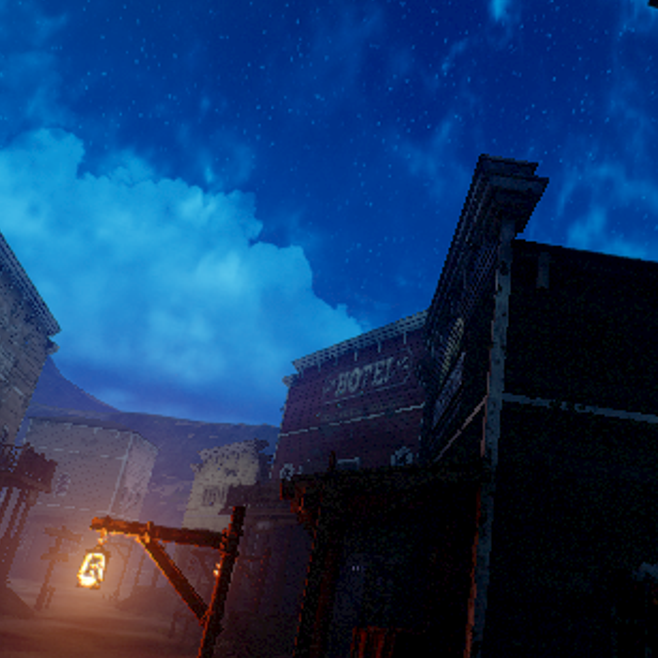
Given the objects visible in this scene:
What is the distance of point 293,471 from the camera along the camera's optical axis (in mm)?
34765

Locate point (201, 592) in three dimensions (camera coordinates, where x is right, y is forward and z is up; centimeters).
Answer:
(-519, 3320, -1137)

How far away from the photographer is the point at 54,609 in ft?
113

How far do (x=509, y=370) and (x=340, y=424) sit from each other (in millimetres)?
23708

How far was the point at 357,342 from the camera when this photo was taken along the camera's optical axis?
107ft

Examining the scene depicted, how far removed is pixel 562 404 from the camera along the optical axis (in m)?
8.51

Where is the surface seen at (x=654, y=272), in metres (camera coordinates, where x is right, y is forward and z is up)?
(4.63, 9.03, 0.81)

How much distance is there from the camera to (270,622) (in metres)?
20.4

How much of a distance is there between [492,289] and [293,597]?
2475cm

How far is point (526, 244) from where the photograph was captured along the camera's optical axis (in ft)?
29.5

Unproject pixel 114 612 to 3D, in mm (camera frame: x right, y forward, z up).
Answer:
(-9934, 37351, -13414)

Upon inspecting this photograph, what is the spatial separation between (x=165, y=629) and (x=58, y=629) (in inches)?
175

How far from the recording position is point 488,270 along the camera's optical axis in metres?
10.3

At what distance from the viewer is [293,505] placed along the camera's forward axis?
33.3 ft

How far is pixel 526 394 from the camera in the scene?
8.58 m

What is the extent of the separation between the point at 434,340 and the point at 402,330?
11898 millimetres

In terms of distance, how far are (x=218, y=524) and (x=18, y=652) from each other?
20.3m
